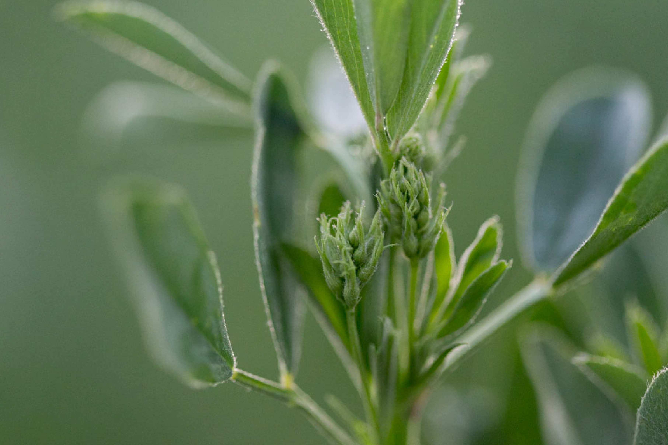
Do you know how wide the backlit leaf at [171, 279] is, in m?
About 0.007 metres.
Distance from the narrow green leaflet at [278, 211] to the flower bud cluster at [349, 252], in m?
About 0.019 metres.
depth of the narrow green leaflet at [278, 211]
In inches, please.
About 3.7 inches.
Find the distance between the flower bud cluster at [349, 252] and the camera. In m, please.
About 0.075 metres.
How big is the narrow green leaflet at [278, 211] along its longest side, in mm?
About 26 millimetres.
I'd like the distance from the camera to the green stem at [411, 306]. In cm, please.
About 8.1 centimetres.
